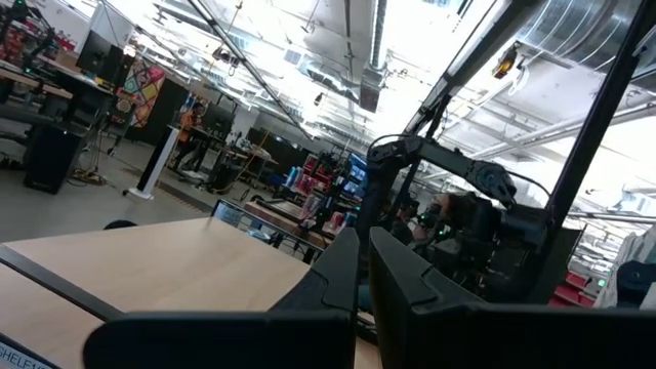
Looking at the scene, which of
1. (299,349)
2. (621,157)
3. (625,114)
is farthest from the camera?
(621,157)

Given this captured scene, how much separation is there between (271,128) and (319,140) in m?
0.853

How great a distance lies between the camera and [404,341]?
66 millimetres

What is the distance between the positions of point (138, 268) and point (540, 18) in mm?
2972

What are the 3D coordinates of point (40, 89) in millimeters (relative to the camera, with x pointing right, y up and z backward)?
(-2617, 884, -2973)

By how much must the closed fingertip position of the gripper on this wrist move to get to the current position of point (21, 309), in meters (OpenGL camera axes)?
(-0.185, -0.050, -0.077)

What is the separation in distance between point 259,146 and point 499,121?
3.786 m

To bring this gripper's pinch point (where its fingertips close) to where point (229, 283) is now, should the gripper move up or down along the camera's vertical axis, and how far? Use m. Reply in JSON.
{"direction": "down", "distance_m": 0.081}

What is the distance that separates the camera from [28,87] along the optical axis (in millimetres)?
2900

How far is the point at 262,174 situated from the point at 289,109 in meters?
1.201

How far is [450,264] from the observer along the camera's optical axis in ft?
1.933

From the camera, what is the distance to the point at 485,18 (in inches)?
83.22

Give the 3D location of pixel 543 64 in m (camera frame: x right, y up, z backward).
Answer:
(2.196, 1.269, -3.382)

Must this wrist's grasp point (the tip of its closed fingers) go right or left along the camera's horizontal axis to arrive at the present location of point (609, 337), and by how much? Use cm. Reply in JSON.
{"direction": "right", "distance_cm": 2.0}

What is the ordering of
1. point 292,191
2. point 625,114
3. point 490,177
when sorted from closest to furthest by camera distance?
point 490,177
point 292,191
point 625,114

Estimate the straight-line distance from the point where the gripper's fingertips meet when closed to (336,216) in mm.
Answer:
2126

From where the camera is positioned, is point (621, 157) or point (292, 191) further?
point (621, 157)

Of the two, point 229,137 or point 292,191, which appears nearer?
point 292,191

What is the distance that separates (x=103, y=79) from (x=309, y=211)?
11.328 feet

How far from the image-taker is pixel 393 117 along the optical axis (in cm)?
551.4

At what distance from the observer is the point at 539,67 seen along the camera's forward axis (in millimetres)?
3455

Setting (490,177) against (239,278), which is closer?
(239,278)

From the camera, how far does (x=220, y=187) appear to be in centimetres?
571.7

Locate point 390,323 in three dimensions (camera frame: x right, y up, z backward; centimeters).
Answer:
(1.4, -3.1, -7.5)

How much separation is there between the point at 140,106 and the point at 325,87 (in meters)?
2.952

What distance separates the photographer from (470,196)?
634 mm

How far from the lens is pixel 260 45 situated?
17.808ft
